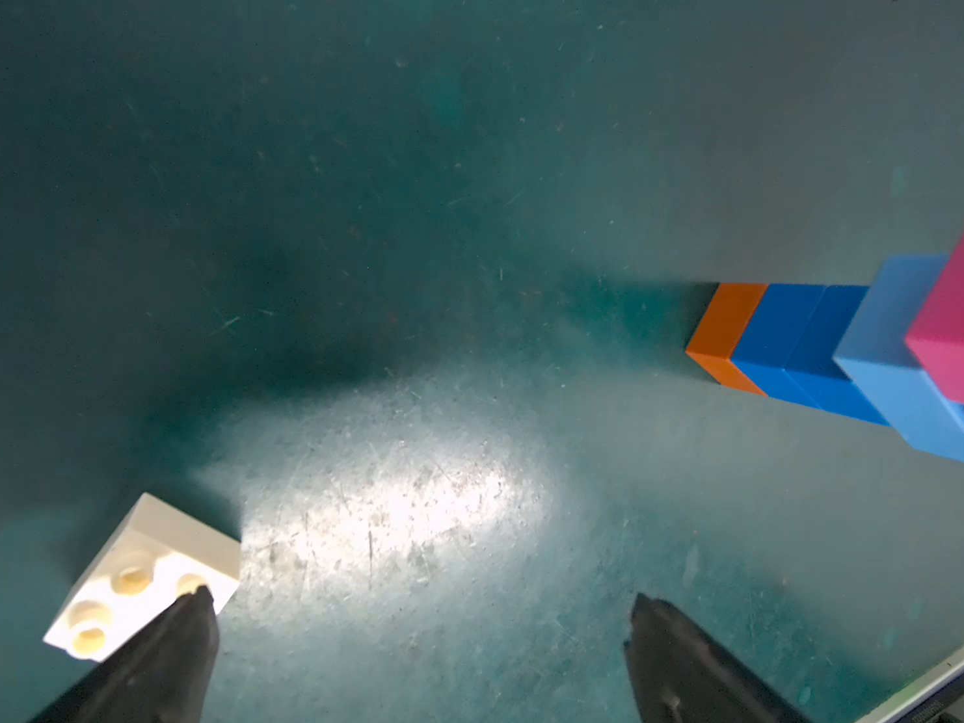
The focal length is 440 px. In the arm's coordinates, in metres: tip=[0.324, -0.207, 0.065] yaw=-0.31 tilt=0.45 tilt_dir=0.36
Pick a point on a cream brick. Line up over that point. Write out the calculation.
Cream brick: at (149, 575)
Spot straight below the gripper: (367, 511)
Error right in the image ≈ -0.059 m
Error up in the image ≈ 0.004 m
Image right, in the arm's axes = (cos(yaw), sin(yaw)) = (cos(-0.31), sin(-0.31)) = (0.952, -0.305)
Image up, in the arm's axes = (-sin(yaw), cos(yaw)) = (0.305, 0.952)
Move = error right × image right + error up × image up = -0.059 × (0.952, -0.305) + 0.004 × (0.305, 0.952) = (-0.055, 0.022) m
Goal = tip + move = (0.324, -0.207) + (-0.055, 0.022) = (0.269, -0.185) m
Distance to move = √((-0.055)² + 0.022²) = 0.059 m
Already lined up (within 0.02 m)? 0.059 ≥ 0.02, so no
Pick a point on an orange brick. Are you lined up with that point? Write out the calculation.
Orange brick: at (726, 333)
Spot straight below the gripper: (367, 511)
Error right in the image ≈ 0.135 m
Error up in the image ≈ 0.051 m
Image right, in the arm's axes = (cos(yaw), sin(yaw)) = (cos(-0.31), sin(-0.31)) = (0.952, -0.305)
Image up, in the arm's axes = (-sin(yaw), cos(yaw)) = (0.305, 0.952)
Move = error right × image right + error up × image up = 0.135 × (0.952, -0.305) + 0.051 × (0.305, 0.952) = (0.144, 0.007) m
Goal = tip + move = (0.324, -0.207) + (0.144, 0.007) = (0.468, -0.200) m
Distance to move = √(0.144² + 0.007²) = 0.144 m
Lined up (within 0.02 m)? 0.144 ≥ 0.02, so no
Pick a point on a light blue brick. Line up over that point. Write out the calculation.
Light blue brick: at (902, 365)
Spot straight below the gripper: (367, 511)
Error right in the image ≈ 0.116 m
Error up in the image ≈ 0.050 m
Image right, in the arm's axes = (cos(yaw), sin(yaw)) = (cos(-0.31), sin(-0.31)) = (0.952, -0.305)
Image up, in the arm's axes = (-sin(yaw), cos(yaw)) = (0.305, 0.952)
Move = error right × image right + error up × image up = 0.116 × (0.952, -0.305) + 0.050 × (0.305, 0.952) = (0.126, 0.012) m
Goal = tip + move = (0.324, -0.207) + (0.126, 0.012) = (0.450, -0.195) m
Distance to move = √(0.126² + 0.012²) = 0.127 m
Already lined up (within 0.02 m)? 0.127 ≥ 0.02, so no
